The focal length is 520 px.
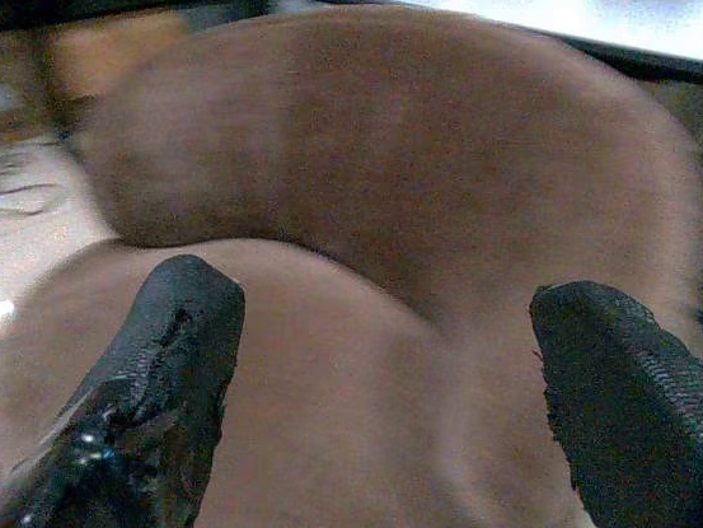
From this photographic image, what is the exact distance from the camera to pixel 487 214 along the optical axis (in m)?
0.553

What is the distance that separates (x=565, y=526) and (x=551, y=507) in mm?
35

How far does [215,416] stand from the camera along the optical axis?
83mm

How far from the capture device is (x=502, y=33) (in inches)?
24.87

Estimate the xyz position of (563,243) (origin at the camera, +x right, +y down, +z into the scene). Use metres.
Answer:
(0.178, -0.017, 0.434)

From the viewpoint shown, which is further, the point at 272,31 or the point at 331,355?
the point at 272,31

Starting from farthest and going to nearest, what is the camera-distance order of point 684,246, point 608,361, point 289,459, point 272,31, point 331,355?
point 272,31 > point 331,355 > point 289,459 > point 684,246 > point 608,361

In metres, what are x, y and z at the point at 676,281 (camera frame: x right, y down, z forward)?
(0.247, 0.013, 0.394)

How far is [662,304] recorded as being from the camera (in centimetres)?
38.5

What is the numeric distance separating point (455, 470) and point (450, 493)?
0.103 ft

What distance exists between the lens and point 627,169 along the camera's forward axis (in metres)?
0.451

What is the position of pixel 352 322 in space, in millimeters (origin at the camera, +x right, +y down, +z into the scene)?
(1, 76, 678)

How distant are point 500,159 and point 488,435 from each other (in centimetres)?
29.2

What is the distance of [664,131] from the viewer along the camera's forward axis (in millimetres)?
486

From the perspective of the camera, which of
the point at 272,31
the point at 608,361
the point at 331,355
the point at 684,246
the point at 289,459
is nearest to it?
the point at 608,361

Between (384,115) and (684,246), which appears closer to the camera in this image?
(684,246)

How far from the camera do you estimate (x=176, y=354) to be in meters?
0.069

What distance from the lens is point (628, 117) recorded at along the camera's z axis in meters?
0.496

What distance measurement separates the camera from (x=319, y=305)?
699mm

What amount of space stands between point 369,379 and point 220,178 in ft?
1.345

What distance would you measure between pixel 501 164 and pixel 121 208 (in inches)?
22.45

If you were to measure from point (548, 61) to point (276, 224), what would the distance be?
460 millimetres

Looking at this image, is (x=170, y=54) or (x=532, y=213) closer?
(x=532, y=213)
